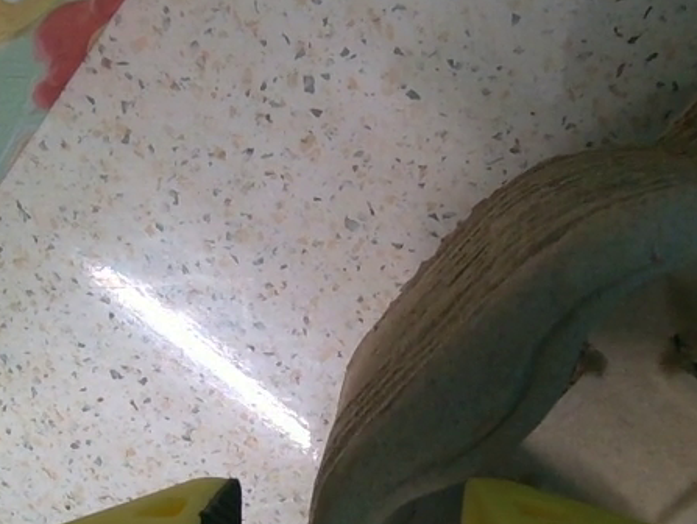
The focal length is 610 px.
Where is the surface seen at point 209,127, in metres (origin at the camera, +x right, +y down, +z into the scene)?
(-0.039, -0.038, 0.173)

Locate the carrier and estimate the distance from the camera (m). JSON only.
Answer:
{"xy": [569, 351], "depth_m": 0.078}

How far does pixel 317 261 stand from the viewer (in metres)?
0.180

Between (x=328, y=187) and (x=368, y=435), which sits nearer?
(x=368, y=435)

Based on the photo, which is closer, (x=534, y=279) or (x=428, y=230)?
(x=534, y=279)

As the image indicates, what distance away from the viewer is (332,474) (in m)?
0.085

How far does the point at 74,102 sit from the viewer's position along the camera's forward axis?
0.177m

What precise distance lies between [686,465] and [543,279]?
71mm

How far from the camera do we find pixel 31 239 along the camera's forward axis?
19.0 centimetres

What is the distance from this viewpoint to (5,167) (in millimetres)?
181

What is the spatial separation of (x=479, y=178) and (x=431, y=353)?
0.304ft

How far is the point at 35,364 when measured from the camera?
0.666 feet

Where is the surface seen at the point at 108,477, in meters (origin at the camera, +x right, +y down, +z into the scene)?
(-0.085, 0.077, 0.212)

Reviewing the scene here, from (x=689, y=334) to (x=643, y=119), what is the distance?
0.228 feet

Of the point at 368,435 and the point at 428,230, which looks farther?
the point at 428,230

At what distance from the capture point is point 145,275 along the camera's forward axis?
188 millimetres

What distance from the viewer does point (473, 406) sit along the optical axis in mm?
80
